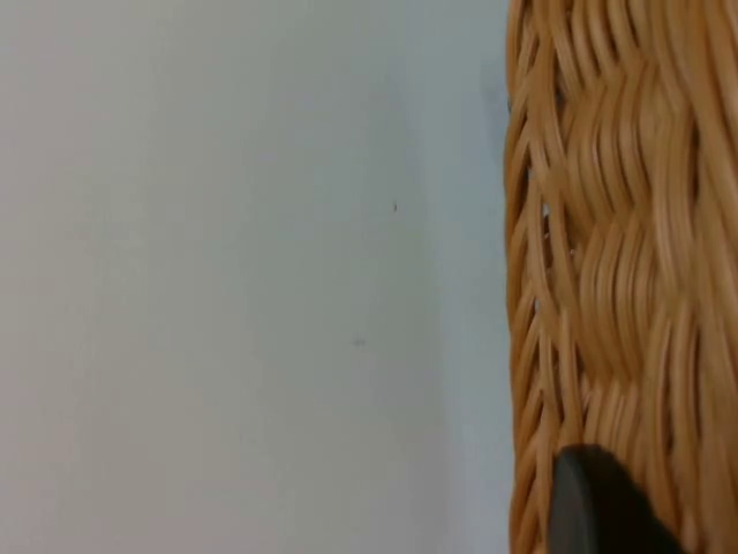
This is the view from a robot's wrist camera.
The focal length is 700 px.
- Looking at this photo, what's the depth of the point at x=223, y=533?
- It's roughly 0.295m from the lens.
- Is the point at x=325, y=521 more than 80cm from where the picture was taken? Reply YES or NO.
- NO
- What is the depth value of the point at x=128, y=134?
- About 0.317m from the camera.
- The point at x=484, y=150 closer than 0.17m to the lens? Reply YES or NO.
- NO
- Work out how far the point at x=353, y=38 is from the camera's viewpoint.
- Close to 0.385m.
